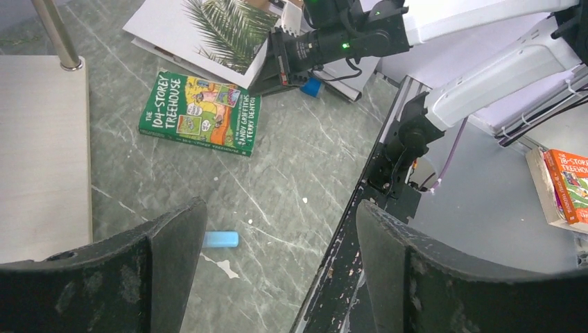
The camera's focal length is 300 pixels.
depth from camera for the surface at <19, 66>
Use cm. ~45 centimetres.
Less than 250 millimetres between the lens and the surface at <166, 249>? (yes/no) Yes.
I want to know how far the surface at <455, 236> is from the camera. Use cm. ~58 centimetres.
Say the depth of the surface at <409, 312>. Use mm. ~81 millimetres.
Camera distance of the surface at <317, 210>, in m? ~0.53 metres.
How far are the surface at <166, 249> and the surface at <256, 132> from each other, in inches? ~18 inches.
